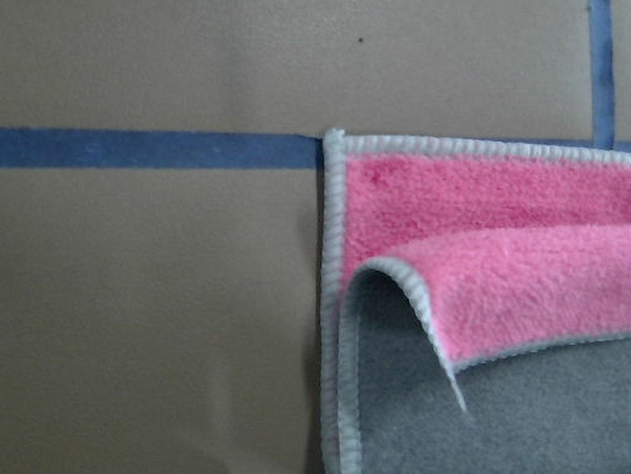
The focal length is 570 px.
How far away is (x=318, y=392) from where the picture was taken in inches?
6.66

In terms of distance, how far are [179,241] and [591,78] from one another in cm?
15.3

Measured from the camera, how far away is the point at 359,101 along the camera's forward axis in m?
0.17

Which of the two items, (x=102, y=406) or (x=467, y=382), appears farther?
(x=467, y=382)

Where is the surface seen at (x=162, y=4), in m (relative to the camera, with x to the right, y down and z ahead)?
(-0.042, -0.063, 0.153)

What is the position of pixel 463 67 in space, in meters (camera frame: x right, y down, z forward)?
(0.048, -0.055, 0.184)

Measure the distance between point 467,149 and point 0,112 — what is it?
134 millimetres

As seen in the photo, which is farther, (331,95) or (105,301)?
(331,95)

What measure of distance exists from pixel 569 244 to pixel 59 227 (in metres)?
0.14

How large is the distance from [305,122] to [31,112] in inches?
2.89

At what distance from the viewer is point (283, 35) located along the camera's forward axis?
16.4cm

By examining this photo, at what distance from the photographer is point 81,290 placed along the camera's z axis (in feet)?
0.48

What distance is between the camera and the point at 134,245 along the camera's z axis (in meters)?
0.15

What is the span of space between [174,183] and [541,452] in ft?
0.47

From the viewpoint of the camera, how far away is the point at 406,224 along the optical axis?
17.5 centimetres

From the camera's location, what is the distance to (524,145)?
189mm

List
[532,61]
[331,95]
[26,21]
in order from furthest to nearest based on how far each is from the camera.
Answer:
[532,61]
[331,95]
[26,21]

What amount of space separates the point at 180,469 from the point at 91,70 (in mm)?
111

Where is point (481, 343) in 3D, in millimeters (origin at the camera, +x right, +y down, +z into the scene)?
(46, 29, 159)

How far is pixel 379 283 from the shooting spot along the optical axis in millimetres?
161

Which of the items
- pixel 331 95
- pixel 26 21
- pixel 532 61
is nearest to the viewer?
pixel 26 21

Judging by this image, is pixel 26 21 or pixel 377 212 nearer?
pixel 26 21

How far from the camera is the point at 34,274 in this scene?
0.14 meters
